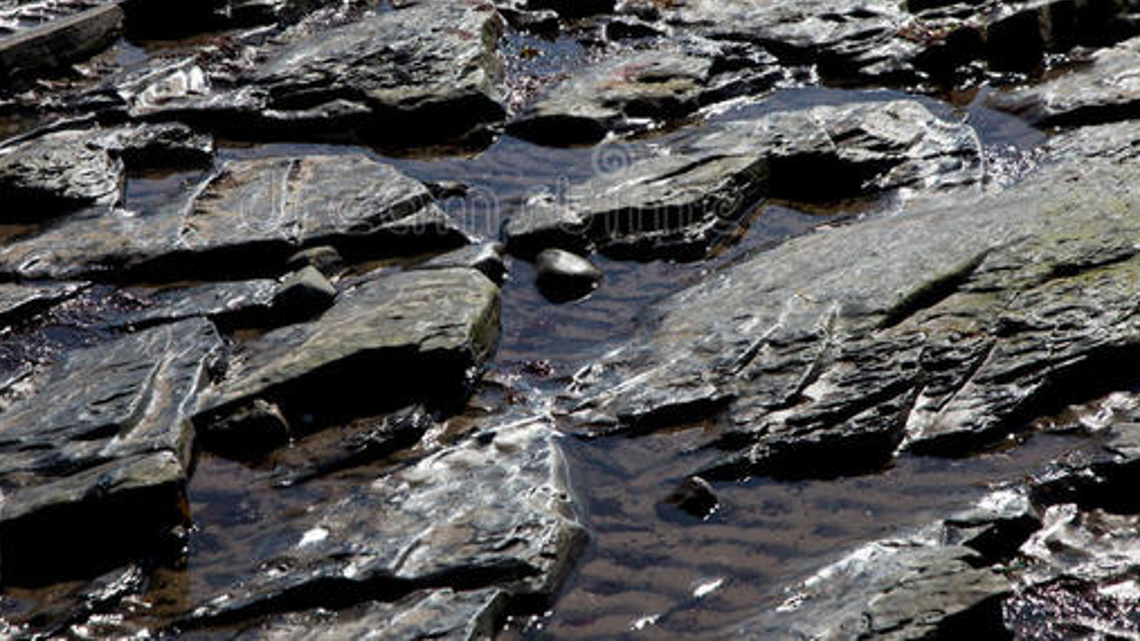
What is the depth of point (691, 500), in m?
6.719
